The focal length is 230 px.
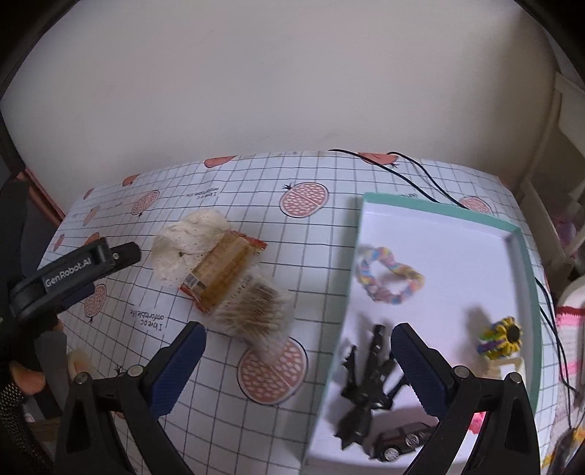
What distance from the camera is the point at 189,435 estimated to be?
0.152m

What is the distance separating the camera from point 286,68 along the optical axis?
0.871 ft

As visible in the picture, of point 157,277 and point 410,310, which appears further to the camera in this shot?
point 157,277

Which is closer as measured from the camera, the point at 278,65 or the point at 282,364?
the point at 282,364

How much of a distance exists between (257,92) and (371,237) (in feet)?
1.027

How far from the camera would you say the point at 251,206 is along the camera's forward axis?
0.305 m

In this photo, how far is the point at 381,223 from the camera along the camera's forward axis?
25.2 cm

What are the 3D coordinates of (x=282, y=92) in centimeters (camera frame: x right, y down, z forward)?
(-2.5, -28.0, 30.7)

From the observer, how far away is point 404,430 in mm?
120

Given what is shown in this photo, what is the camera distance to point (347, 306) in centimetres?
20.6

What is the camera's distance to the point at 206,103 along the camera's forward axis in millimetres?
332

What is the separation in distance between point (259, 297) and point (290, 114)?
325mm

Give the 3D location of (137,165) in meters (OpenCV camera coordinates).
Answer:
(-0.434, -0.251, 0.464)

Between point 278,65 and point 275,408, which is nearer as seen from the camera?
point 275,408

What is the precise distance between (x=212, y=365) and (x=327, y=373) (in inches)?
4.39

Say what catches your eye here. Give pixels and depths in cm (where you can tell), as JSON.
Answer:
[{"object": "cream lace scrunchie", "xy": [182, 244]}, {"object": "gridded tablecloth", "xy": [226, 175], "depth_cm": 35.8}, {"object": "small dark toy car", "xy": [402, 438]}, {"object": "orange-edged snack packet", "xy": [223, 274], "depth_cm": 22.4}, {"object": "black cable", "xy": [431, 178]}, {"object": "black jointed toy", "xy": [365, 387], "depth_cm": 14.5}]

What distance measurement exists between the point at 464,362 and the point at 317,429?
15.1 cm

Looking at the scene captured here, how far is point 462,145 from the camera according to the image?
297mm
